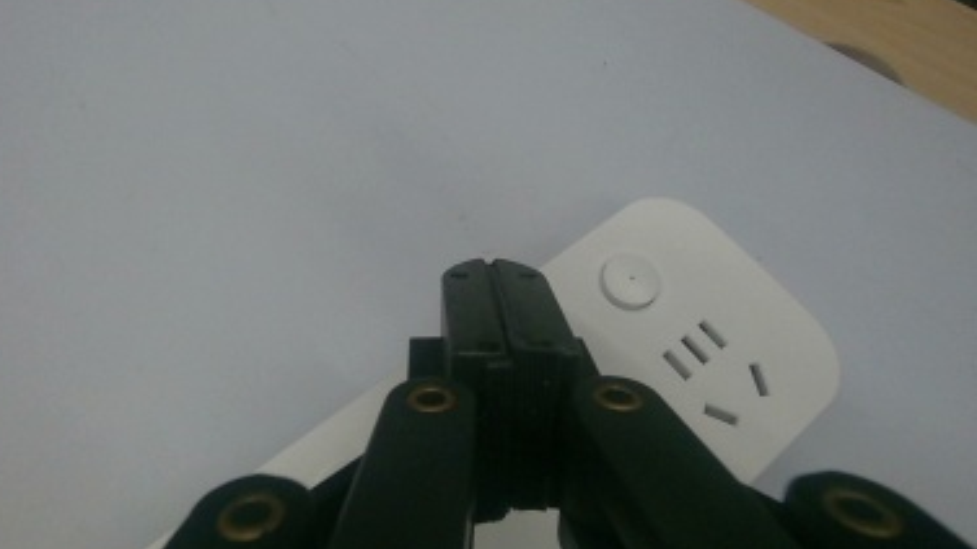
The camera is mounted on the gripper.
- Determine the distance from the power strip at (688, 322) to the round button at (628, 278). In centimeters, please. Just the number.
= 1.7
- In the real world, how wide is the round button? In centimeters, please. Just the number.
= 1.4
